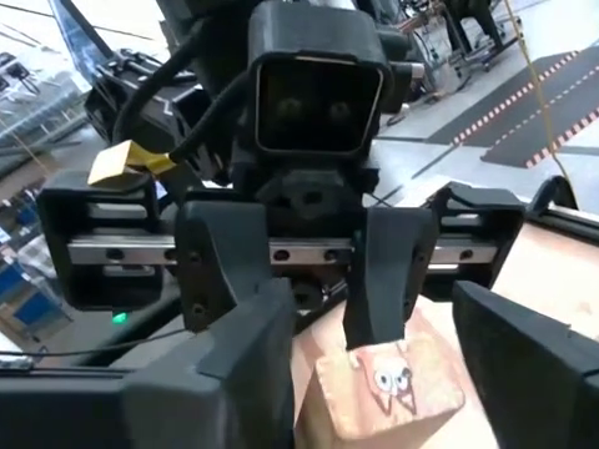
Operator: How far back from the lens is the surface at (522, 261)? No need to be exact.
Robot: It's about 47 centimeters away.
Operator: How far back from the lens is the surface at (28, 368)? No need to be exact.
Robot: It's about 56 centimeters away.
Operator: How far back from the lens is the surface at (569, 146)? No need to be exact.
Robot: It's about 213 centimeters away.
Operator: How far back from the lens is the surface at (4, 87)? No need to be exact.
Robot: It's about 386 centimeters away.
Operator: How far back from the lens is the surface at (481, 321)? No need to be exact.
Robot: It's about 9 centimeters away.
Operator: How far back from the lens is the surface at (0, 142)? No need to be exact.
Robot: It's about 391 centimeters away.
